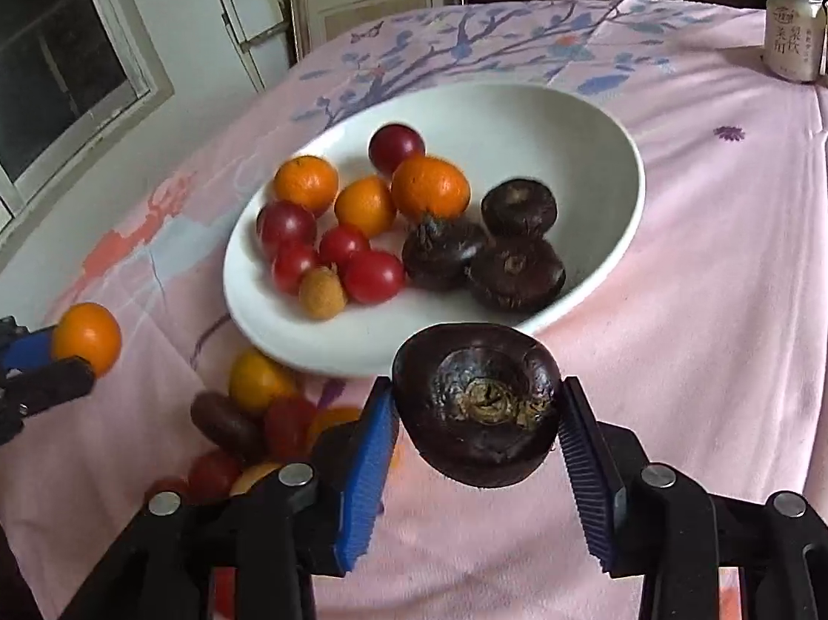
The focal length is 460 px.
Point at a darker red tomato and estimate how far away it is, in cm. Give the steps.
Pixel: (375, 275)
Edge pixels: (374, 250), (374, 303)
Size in pixels = 303 − 250 = 53 px
Real size ≈ 2.7 cm
Distance from the camera = focal length × real size ÷ size in pixels = 460 × 2.7 ÷ 53 = 23.4 cm
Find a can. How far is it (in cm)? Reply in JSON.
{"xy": [795, 15], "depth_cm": 29.9}
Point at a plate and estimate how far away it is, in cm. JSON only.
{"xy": [498, 132], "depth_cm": 32.6}
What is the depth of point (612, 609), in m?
0.12
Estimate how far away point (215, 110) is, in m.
1.24
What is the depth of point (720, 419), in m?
0.17
